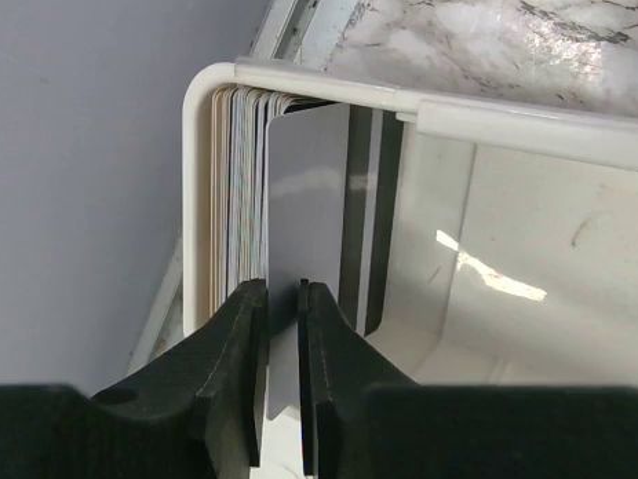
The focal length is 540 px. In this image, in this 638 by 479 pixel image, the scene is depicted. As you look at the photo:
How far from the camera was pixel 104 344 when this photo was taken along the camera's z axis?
32.0 cm

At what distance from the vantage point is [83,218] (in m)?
0.233

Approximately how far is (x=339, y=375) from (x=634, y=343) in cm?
11.8

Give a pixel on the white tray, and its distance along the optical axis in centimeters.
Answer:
(551, 130), 10.4 centimeters

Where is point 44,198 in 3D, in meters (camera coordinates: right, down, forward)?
(-0.107, -0.016, 0.206)

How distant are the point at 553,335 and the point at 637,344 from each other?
0.90 inches

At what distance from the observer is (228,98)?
5.57 inches

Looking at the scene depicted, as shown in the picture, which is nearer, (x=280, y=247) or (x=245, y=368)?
(x=245, y=368)

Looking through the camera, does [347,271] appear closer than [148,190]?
Yes

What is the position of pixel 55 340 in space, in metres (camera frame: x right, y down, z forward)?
(-0.137, 0.052, 0.278)

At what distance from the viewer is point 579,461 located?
0.032m

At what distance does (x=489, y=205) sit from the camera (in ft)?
0.568

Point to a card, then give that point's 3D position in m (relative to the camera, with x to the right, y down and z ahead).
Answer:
[307,193], at (-0.003, -0.013, 0.146)

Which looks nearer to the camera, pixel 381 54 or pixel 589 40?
pixel 589 40

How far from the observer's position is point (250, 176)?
14.6cm

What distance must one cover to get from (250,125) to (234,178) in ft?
0.050

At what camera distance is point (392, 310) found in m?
0.204

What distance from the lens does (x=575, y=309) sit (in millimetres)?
165

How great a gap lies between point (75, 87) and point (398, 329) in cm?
14.5
